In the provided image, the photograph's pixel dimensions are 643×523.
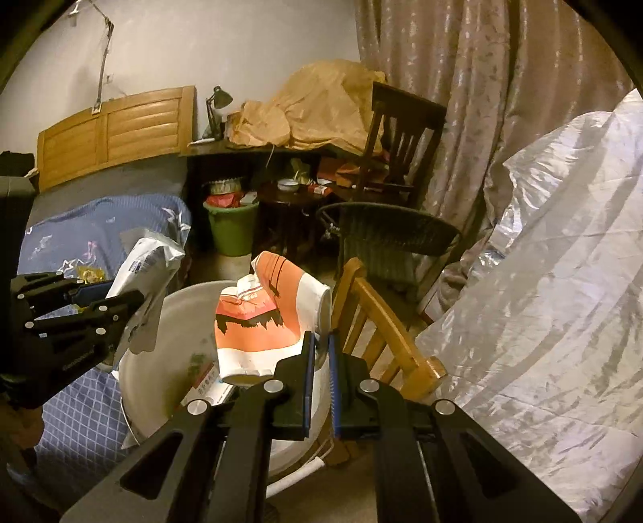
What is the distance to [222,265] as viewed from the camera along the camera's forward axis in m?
1.28

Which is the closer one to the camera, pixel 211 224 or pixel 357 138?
pixel 357 138

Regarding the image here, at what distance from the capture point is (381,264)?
94.4cm

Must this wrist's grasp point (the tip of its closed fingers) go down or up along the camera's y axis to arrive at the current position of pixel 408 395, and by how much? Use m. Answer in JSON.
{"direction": "down", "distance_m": 0.122}

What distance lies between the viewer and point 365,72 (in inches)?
45.34

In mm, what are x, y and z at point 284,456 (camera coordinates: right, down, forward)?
(-32, 159, 173)

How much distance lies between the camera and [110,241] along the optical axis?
0.43 meters

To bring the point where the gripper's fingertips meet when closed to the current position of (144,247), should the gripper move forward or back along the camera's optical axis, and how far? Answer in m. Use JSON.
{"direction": "forward", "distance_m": 0.050}

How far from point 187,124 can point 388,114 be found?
1.43 metres

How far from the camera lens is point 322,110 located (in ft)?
3.90

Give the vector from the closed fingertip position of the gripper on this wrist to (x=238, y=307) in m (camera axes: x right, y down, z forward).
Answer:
(-0.055, -0.015, 0.025)

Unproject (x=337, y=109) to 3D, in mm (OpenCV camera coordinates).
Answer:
(87, -900, 1138)

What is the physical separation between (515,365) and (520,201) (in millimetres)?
436

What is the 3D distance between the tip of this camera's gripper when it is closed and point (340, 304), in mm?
331

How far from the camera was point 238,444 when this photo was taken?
50 millimetres

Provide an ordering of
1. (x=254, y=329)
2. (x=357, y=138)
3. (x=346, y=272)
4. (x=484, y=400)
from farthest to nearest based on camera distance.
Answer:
(x=357, y=138)
(x=346, y=272)
(x=484, y=400)
(x=254, y=329)

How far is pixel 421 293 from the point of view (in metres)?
1.15

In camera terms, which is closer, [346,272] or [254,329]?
[254,329]

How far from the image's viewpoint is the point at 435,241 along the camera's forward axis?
26.80 inches

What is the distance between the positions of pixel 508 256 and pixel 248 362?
0.33 metres

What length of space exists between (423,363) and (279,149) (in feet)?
3.89

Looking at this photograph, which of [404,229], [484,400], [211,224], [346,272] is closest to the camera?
[484,400]

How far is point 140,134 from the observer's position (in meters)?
1.22

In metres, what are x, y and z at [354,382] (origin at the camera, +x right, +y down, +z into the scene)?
(0.012, 0.039, 0.084)

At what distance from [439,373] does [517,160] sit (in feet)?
2.44

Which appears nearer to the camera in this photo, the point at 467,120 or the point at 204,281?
the point at 467,120

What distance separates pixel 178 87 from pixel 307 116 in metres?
1.05
